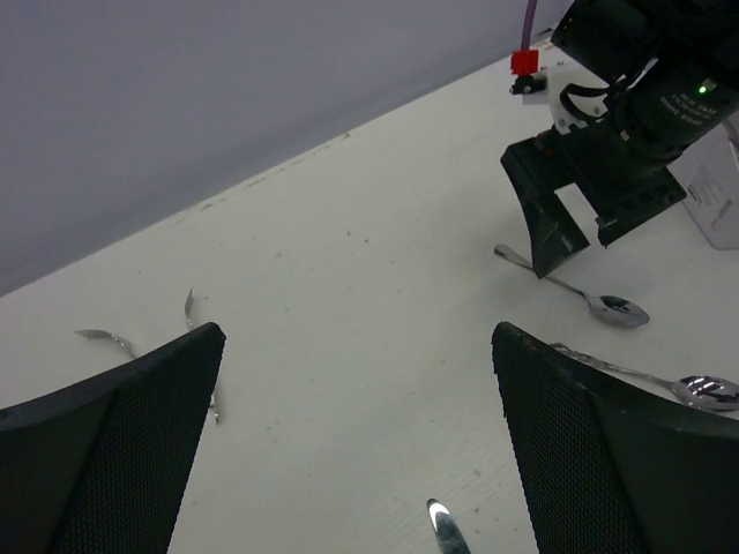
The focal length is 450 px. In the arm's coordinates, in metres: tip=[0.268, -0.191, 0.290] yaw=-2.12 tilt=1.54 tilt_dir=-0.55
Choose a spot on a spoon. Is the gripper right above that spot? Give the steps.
Spoon: pixel (614, 311)
Going straight down, the gripper lands at: (406, 530)
Gap right in the image ≈ 0.215 m
Gap up in the image ≈ 0.181 m
Image right, in the arm's axes = (cos(yaw), sin(yaw)) = (cos(-2.12), sin(-2.12)) = (-0.522, -0.853)
Image up, in the arm's axes = (-sin(yaw), cos(yaw)) = (0.853, -0.522)
Move = gap right · image right + gap up · image up = 0.215 · (-0.522, -0.853) + 0.181 · (0.853, -0.522) = (0.042, -0.278) m
Goal = tip + move = (0.268, -0.191) + (0.042, -0.278) = (0.310, -0.469) m
Distance to move = √(0.042² + (-0.278)²) = 0.281 m
Lined up (within 0.02 m)? 0.281 ≥ 0.02, so no
